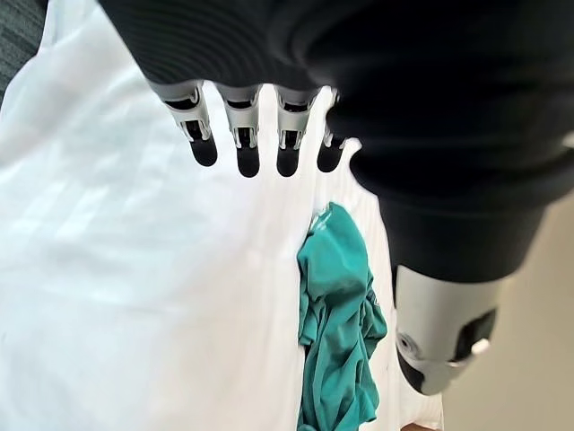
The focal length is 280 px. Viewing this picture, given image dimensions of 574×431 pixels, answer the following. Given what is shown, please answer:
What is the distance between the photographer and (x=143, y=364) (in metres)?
0.180

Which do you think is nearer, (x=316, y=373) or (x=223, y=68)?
(x=223, y=68)

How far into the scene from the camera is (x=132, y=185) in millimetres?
212

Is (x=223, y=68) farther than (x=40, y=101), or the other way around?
(x=40, y=101)

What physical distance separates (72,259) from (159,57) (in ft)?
0.572

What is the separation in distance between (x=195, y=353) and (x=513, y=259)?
19.8 centimetres

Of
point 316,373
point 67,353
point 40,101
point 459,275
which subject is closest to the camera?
point 459,275

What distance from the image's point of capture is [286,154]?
6.56 inches

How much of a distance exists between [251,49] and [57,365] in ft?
0.676

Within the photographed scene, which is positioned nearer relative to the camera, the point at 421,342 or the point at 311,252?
the point at 421,342

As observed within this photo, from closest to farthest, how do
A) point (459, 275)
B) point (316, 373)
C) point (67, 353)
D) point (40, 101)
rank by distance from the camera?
1. point (459, 275)
2. point (67, 353)
3. point (40, 101)
4. point (316, 373)

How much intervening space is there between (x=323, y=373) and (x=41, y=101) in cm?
36.1

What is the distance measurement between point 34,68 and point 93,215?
0.144 m

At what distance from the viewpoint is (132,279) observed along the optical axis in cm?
19.3

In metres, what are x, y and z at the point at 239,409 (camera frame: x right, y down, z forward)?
(-0.042, 0.136, 0.216)

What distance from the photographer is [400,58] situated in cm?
4.6

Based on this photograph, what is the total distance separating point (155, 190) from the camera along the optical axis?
0.214m

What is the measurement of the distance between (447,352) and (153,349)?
17.6 centimetres

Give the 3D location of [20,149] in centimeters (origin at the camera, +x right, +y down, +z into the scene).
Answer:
(-20.9, -6.3, 21.4)

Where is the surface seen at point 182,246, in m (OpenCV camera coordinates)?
(-0.083, 0.011, 0.211)

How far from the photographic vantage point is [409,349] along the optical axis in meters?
0.088

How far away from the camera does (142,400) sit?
0.569ft

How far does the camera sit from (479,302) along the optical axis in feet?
0.223
